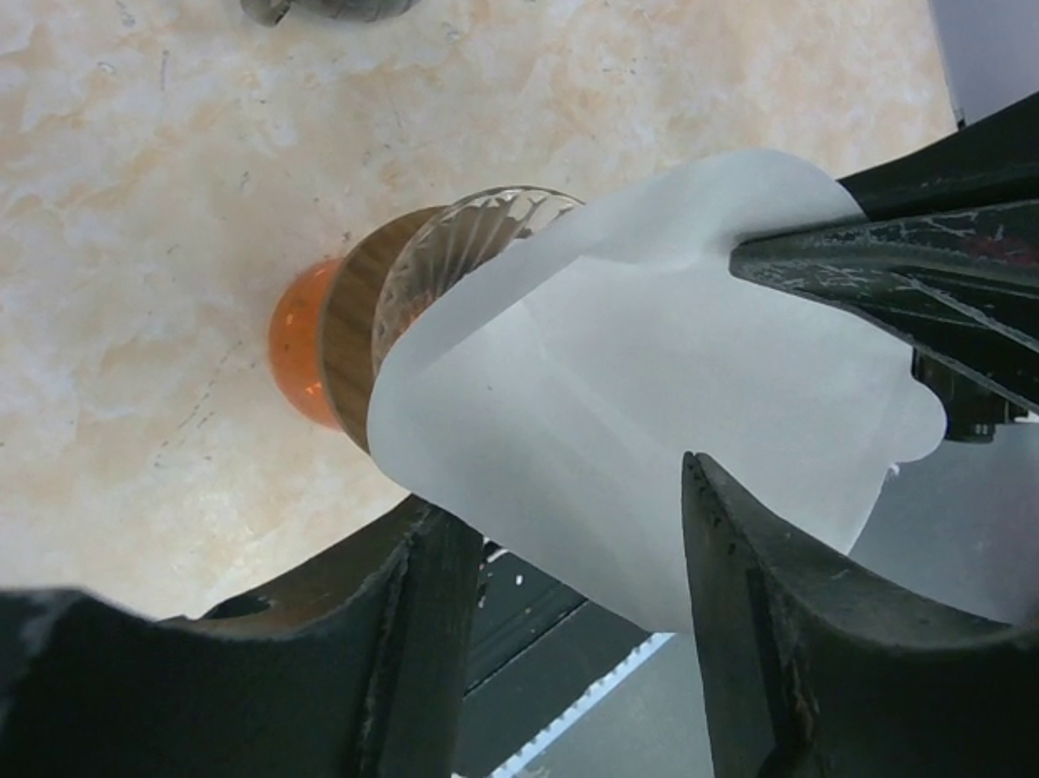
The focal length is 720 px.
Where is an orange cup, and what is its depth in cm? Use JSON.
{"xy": [293, 336], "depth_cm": 34.6}
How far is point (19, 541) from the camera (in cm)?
30.4
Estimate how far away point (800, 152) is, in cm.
54.6
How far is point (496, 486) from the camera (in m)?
0.14
